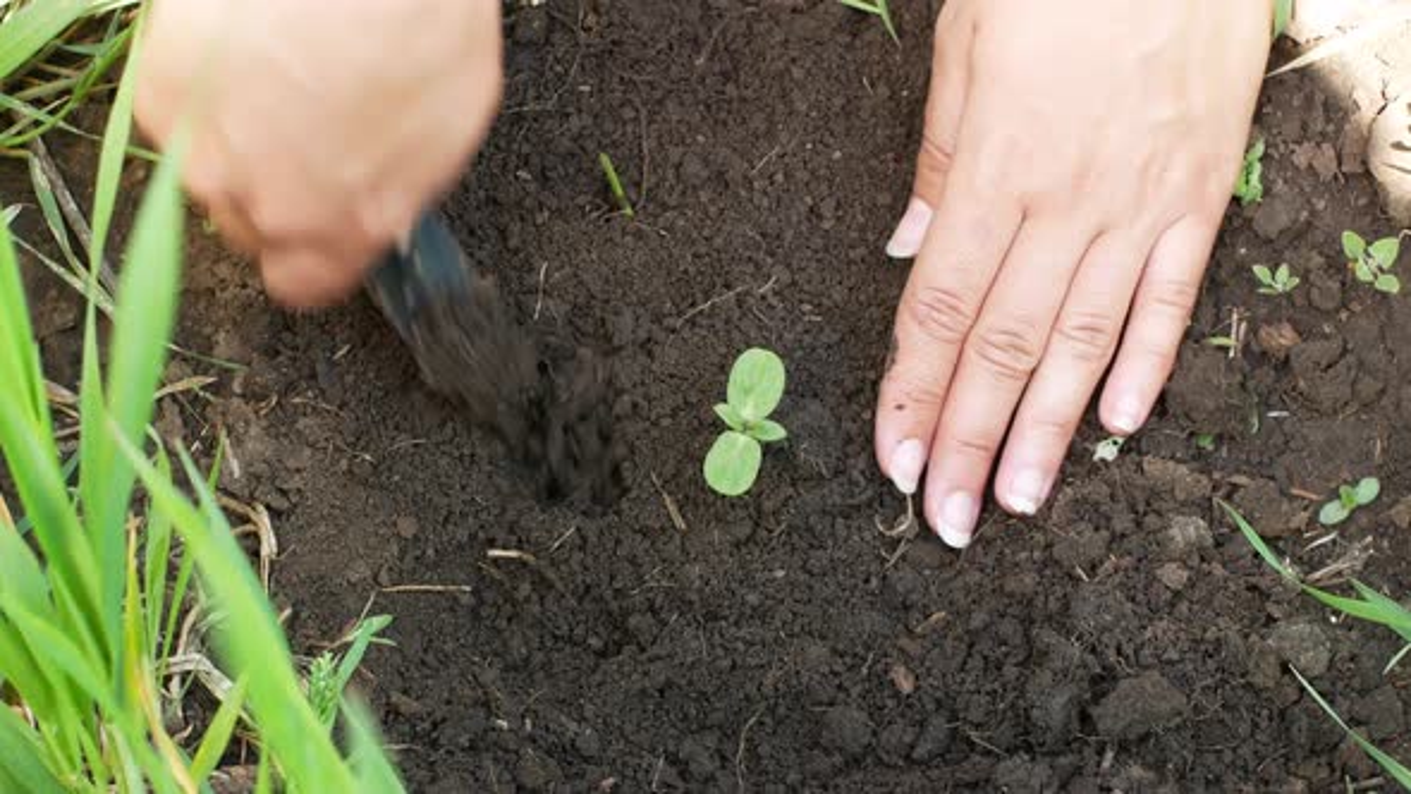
> What's the length of the vector from the green grass blade at pixel <132, 371> to the small weed sprout at pixel <747, 422> in inches?
10.1 in
> Give me the depth of the small weed sprout at pixel <747, 422>. In inches, please.
31.1 in
> Based on this photo, what's the distance between the spot at pixel <670, 254> and the spot at pixel <336, 80> in inches?
7.6 in
> the spot at pixel <962, 60> or the green grass blade at pixel <132, 371> nearer to camera
the green grass blade at pixel <132, 371>
> The spot at pixel <577, 135>: how much farther than the spot at pixel <336, 80> in inches?
7.3 in
> How much distance separates the camera from the spot at pixel <670, 254> in inches?
32.8 in
> How far does the spot at pixel <577, 135> sit from the spot at pixel <962, 60> in inches?
4.6 in
